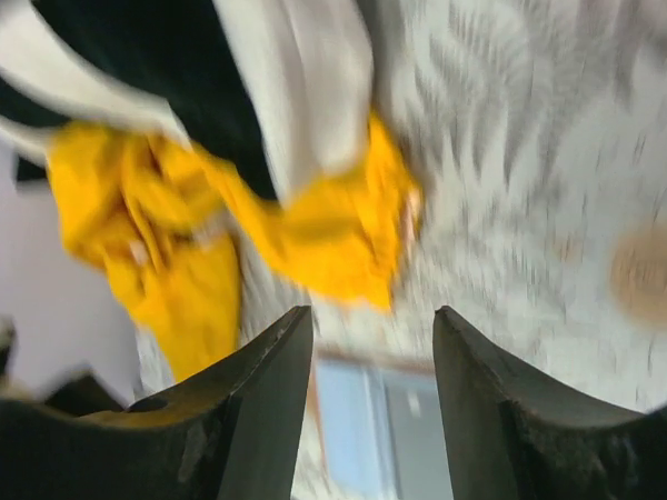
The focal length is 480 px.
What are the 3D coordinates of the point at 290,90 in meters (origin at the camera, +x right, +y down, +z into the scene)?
(-0.021, -0.080, 0.246)

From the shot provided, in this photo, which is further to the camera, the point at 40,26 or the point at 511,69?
the point at 40,26

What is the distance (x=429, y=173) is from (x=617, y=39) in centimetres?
11.7

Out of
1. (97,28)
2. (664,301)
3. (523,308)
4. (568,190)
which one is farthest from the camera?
(97,28)

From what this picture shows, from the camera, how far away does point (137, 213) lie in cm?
51.2

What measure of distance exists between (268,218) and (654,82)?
259 millimetres

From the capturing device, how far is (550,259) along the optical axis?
22.7cm

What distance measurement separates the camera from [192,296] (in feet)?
1.732

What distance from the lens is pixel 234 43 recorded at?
0.235 m

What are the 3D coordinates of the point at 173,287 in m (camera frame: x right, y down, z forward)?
(-0.181, 0.043, 0.564)

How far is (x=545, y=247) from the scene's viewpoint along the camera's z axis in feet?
0.750

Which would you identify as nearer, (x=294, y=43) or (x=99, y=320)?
(x=294, y=43)

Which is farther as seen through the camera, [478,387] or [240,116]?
[240,116]

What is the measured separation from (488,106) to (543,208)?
6.2 cm

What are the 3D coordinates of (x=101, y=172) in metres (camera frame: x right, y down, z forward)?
(-0.238, -0.080, 0.517)

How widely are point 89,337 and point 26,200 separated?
0.222 m

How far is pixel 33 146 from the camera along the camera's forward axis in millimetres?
602

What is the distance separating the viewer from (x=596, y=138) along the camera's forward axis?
20.4 cm

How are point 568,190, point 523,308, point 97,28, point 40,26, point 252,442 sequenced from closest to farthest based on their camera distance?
1. point 252,442
2. point 568,190
3. point 523,308
4. point 97,28
5. point 40,26

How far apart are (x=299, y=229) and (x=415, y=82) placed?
5.27 inches

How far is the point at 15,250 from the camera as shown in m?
0.714

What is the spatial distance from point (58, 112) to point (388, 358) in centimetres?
37.2

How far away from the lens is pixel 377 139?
0.287 m
